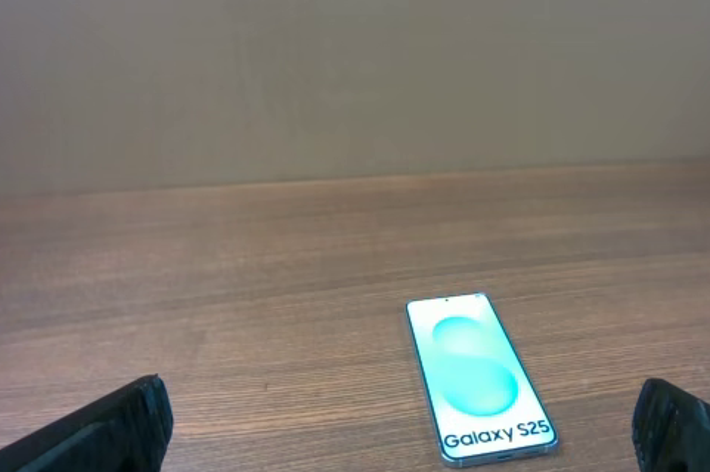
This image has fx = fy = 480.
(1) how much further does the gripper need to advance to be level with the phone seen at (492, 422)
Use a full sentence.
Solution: For the fingertips to be even with the phone seen at (492, 422), the arm must advance 13.9 centimeters.
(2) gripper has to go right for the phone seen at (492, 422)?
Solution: Yes
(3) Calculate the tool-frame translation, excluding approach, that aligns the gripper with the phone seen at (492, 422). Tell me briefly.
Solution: Go 5.1 centimeters right and 15.9 centimeters down.
